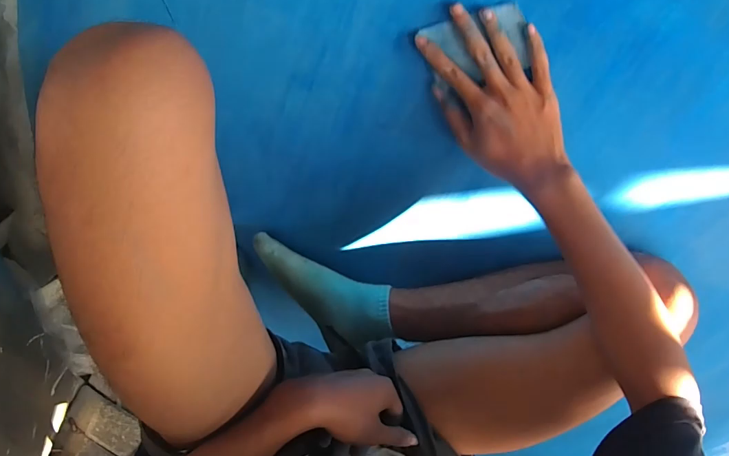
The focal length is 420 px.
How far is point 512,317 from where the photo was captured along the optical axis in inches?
17.26

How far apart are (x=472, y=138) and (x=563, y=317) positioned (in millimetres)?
203

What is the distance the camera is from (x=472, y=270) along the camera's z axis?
1.710 ft

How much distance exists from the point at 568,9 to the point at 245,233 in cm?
50.8

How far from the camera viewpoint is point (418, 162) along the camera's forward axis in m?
0.45

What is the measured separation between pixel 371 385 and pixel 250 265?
0.34 metres

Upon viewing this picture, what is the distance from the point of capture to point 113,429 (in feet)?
2.52

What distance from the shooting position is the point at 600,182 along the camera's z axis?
0.38 metres

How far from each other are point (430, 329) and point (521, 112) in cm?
28.3

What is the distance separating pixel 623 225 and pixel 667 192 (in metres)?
0.06

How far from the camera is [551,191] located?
34.4 cm

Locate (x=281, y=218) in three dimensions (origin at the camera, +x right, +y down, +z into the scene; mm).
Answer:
(-115, -14, 576)

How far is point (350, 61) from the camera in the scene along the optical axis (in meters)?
0.40

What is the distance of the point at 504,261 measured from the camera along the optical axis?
1.644 ft

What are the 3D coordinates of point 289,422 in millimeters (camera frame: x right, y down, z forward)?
(-65, 162, 325)

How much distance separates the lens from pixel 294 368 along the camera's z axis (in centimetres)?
41.6

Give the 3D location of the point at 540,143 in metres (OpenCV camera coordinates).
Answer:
(0.154, -0.076, 0.346)

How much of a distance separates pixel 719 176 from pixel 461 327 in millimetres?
348
